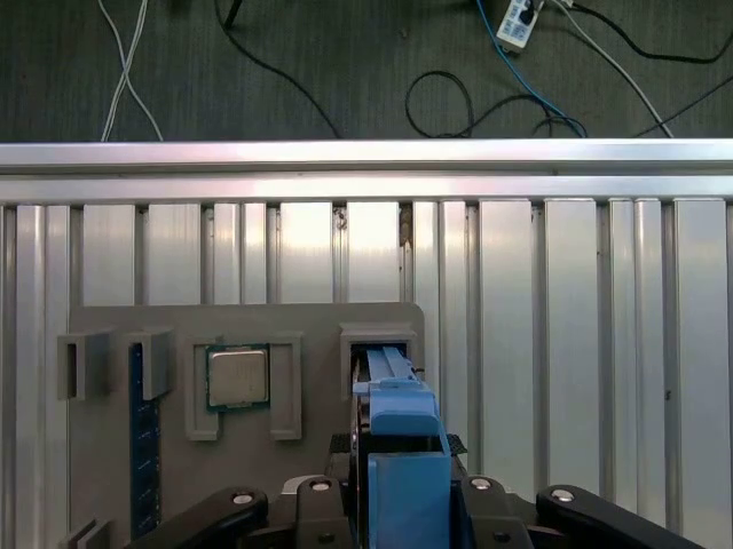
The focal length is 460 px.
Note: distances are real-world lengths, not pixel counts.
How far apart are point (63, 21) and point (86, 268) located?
1225 mm

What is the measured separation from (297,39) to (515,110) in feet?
1.878

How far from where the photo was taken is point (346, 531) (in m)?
0.091

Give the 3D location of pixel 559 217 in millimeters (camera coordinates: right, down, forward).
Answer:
(119, -38, 275)

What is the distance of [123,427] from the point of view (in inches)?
10.30

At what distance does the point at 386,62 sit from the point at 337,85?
0.135 meters

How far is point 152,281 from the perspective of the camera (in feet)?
0.898

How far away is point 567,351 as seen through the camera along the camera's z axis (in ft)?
0.896

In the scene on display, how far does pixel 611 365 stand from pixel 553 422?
0.049 meters

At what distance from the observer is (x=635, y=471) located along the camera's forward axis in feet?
0.890

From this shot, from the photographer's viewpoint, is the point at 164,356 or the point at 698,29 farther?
the point at 698,29

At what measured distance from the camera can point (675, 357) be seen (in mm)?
275

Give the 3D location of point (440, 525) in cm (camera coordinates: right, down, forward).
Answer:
(1.9, 6.2, 11.4)

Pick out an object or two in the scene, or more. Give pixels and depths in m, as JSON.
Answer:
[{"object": "processor chip", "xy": [238, 379], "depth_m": 0.254}, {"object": "memory stick", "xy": [141, 447], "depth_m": 0.247}, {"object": "fixture plate", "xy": [116, 321], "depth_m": 0.265}]

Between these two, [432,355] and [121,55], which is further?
[121,55]

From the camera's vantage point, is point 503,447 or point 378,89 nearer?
point 503,447

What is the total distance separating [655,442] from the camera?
0.891 feet

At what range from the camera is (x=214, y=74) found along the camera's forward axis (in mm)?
1125
